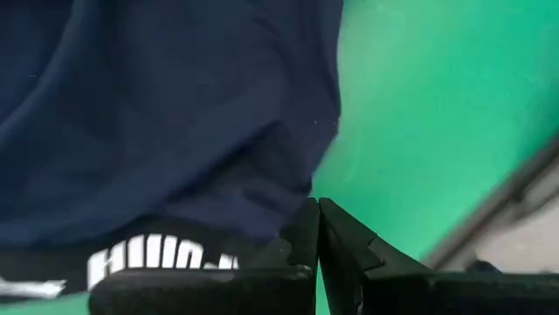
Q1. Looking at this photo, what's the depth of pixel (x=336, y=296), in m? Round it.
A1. Approx. 0.07 m.

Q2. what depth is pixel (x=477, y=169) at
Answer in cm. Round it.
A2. Approx. 17 cm.

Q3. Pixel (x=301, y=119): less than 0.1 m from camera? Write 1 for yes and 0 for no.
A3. 0

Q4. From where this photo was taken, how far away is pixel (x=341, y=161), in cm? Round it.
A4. Approx. 17 cm.

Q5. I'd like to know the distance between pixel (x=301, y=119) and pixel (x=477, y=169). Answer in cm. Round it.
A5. Approx. 11 cm.

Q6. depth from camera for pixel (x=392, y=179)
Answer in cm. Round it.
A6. Approx. 17 cm.

